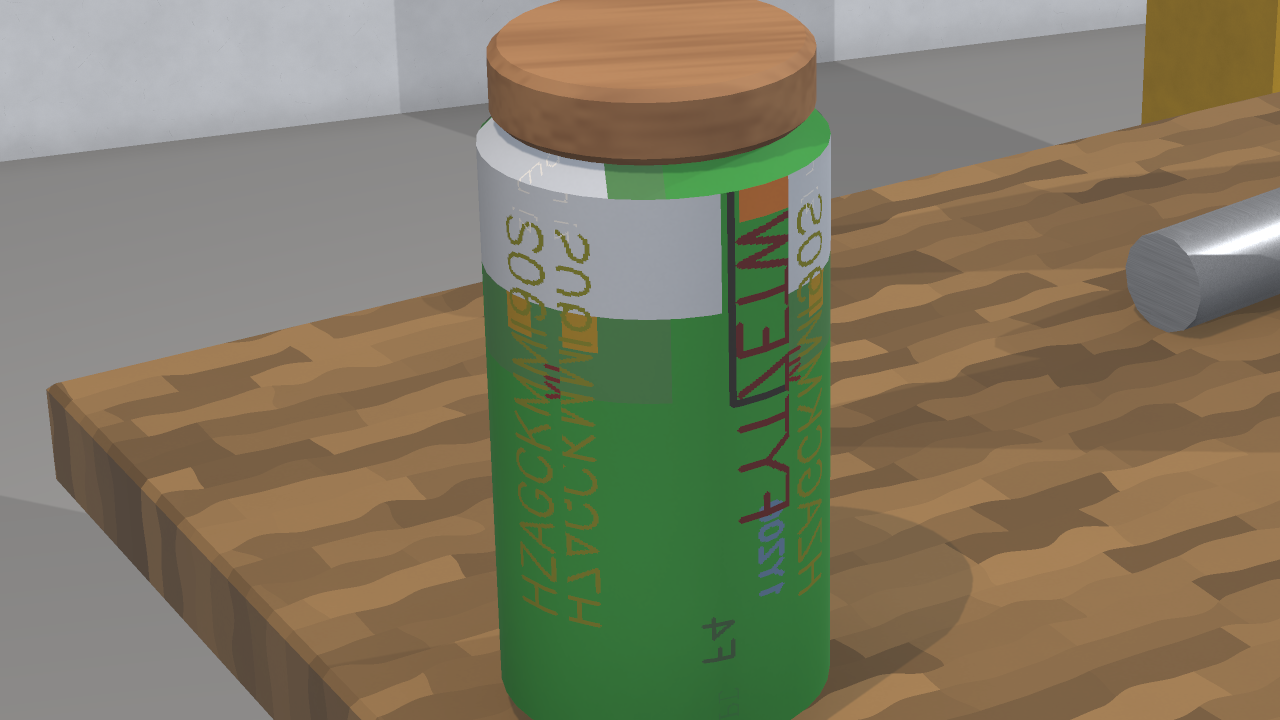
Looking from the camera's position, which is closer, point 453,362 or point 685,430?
point 685,430

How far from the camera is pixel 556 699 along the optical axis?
0.636 m

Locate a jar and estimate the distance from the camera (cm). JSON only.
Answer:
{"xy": [658, 359], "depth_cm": 59.6}

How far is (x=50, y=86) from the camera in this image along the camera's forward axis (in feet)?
10.212

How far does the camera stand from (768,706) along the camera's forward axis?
635 mm

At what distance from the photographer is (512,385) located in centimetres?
61.5

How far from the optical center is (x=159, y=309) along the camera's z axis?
2784mm

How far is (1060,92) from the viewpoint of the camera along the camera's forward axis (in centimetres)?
324.0

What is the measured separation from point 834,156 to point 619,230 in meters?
2.517

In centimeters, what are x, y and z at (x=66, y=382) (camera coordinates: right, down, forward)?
(-14.8, 0.6, 81.3)

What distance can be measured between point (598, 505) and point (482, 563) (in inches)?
4.42

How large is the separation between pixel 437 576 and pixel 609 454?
11.9 cm

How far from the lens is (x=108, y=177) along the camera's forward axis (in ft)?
10.112

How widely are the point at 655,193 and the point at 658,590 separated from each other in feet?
0.272

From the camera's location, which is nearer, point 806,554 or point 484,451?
point 806,554

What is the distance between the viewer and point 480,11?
3.210m

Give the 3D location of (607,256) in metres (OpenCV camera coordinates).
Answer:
(-0.006, -0.019, 0.588)

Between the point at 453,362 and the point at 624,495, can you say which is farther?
the point at 453,362
